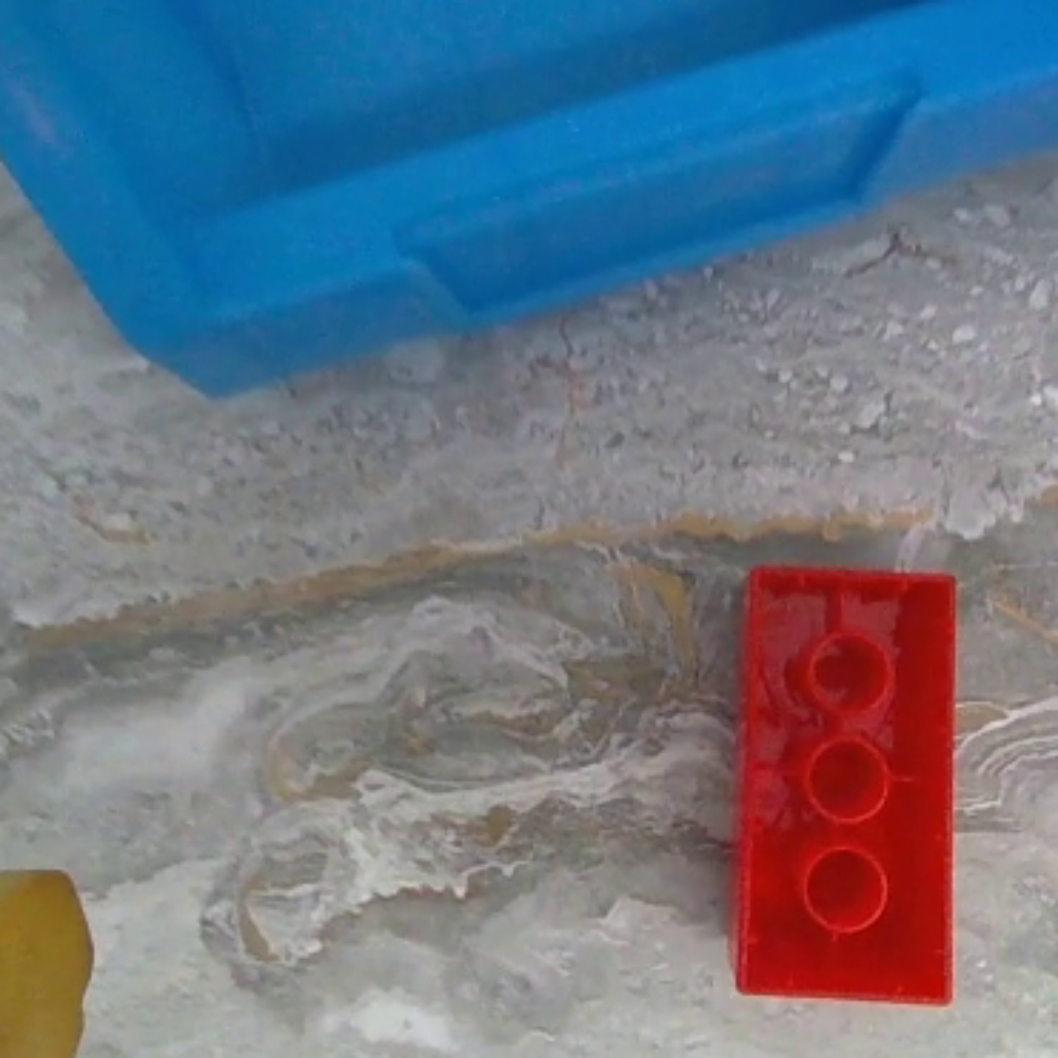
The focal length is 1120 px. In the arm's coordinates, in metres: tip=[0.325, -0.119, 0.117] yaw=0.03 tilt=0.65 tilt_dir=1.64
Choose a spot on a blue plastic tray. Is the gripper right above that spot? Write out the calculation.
Blue plastic tray: at (335, 92)
Where the gripper would land: (638, 832)
Offset right in the picture ≈ -0.056 m
Offset up in the picture ≈ 0.135 m
Picture right, in the arm's axes = (cos(yaw), sin(yaw)) = (cos(0.03), sin(0.03)) = (1.000, 0.030)
Picture up, in the arm's axes = (-sin(yaw), cos(yaw)) = (-0.030, 1.000)
Move = offset right × picture right + offset up × picture up = -0.056 × (1.000, 0.030) + 0.135 × (-0.030, 1.000) = (-0.060, 0.133) m
New position = tip + move = (0.325, -0.119) + (-0.060, 0.133) = (0.265, 0.014) m
Distance to move = √((-0.060)² + 0.133²) = 0.146 m
Lined up (within 0.02 m)? 0.146 ≥ 0.02, so no
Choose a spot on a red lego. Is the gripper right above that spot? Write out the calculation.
Red lego: at (848, 651)
Where the gripper would land: (638, 832)
Offset right in the picture ≈ 0.033 m
Offset up in the picture ≈ 0.029 m
Picture right, in the arm's axes = (cos(yaw), sin(yaw)) = (cos(0.03), sin(0.03)) = (1.000, 0.030)
Picture up, in the arm's axes = (-sin(yaw), cos(yaw)) = (-0.030, 1.000)
Move = offset right × picture right + offset up × picture up = 0.033 × (1.000, 0.030) + 0.029 × (-0.030, 1.000) = (0.032, 0.030) m
New position = tip + move = (0.325, -0.119) + (0.032, 0.030) = (0.357, -0.089) m
Distance to move = √(0.032² + 0.030²) = 0.044 m
Lined up (within 0.02 m)? 0.044 ≥ 0.02, so no
